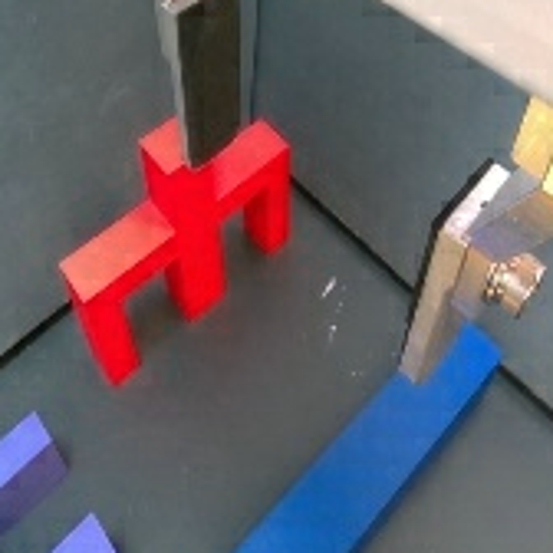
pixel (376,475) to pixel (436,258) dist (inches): 7
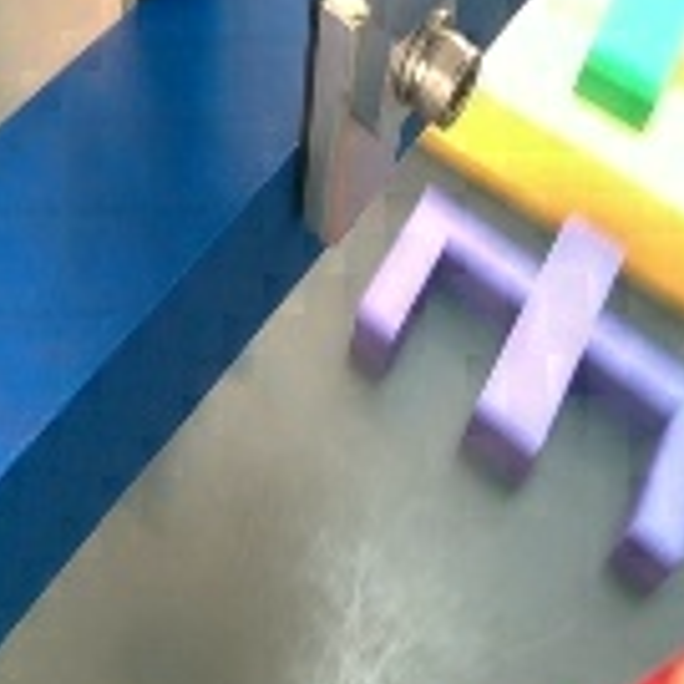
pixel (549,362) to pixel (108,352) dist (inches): 12
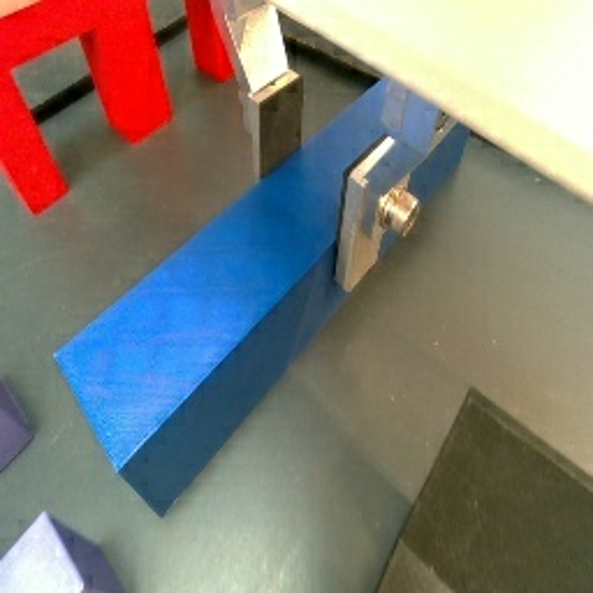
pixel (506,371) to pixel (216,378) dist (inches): 4
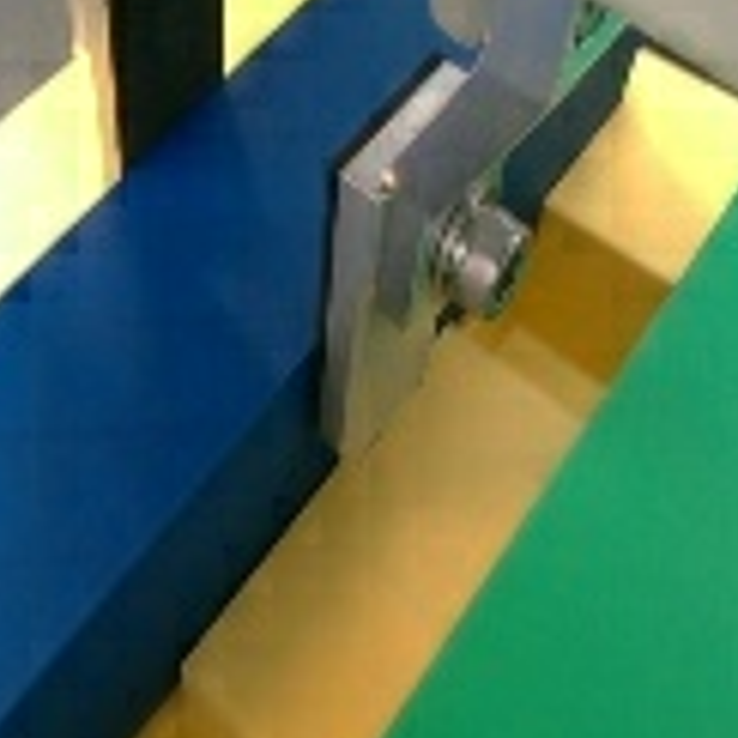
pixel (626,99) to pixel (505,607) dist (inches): 5
